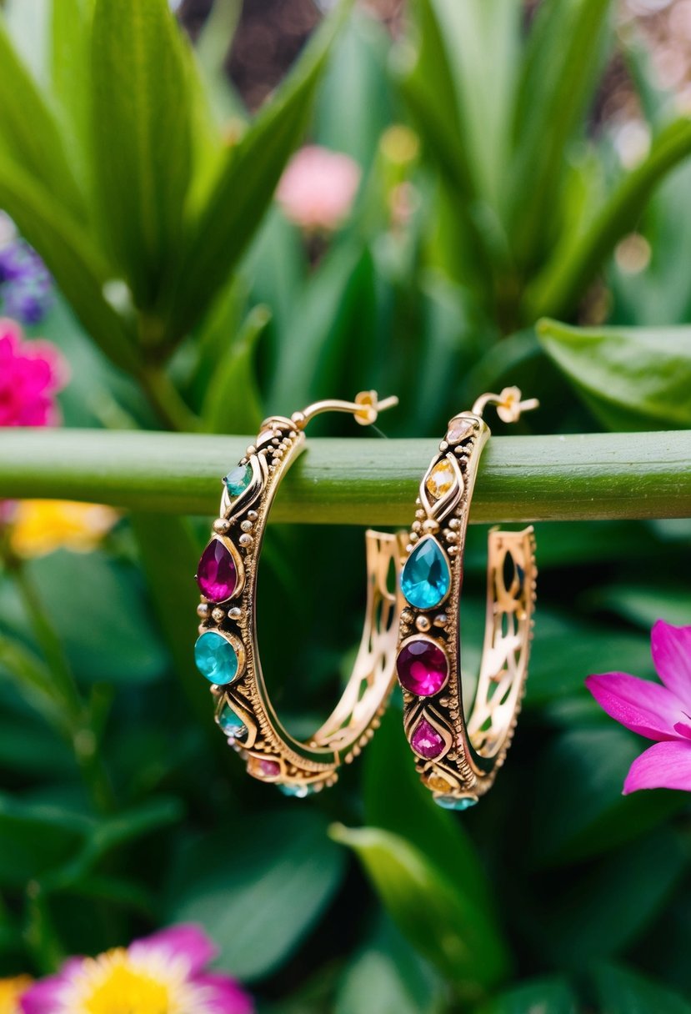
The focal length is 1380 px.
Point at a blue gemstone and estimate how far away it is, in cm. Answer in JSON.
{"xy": [426, 575], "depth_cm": 12.8}
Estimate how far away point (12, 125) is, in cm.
17.5
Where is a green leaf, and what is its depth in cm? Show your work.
Pixel: (428, 910)
Opposite edges: (339, 825), (493, 985)
Size in the image = sqrt((493 - 339)**2 + (985 - 825)**2) = 222 px
Actual size ~ 2.6 cm
Distance = focal length * actual size / size in the image = 1380 * 2.6 / 222 = 16.2 cm
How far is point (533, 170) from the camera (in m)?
0.214
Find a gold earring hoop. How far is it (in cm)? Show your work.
Pixel: (436, 622)
Opposite edges: (457, 807), (481, 397)
Size in the image = sqrt((481 - 457)**2 + (807 - 397)**2) = 411 px
Actual size ~ 4.0 cm
Distance = focal length * actual size / size in the image = 1380 * 4.0 / 411 = 13.4 cm
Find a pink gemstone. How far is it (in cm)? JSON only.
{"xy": [217, 572], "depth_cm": 13.7}
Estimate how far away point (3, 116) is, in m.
0.173
